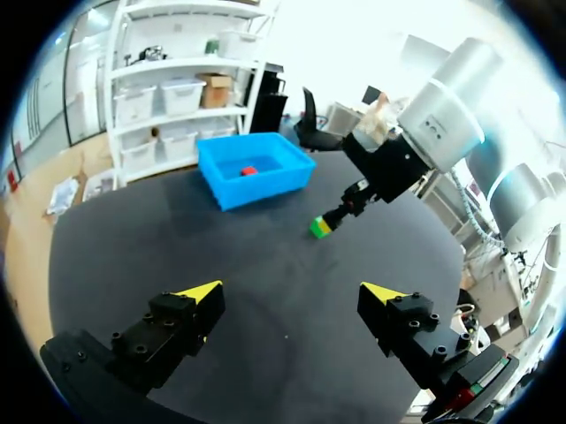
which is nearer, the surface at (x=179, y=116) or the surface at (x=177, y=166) The surface at (x=179, y=116)
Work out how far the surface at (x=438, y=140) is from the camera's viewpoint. 138 mm
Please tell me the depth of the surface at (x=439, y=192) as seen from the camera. 2022 mm
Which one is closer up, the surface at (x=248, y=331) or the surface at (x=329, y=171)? The surface at (x=248, y=331)
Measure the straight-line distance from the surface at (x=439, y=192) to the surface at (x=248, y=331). 2863 mm
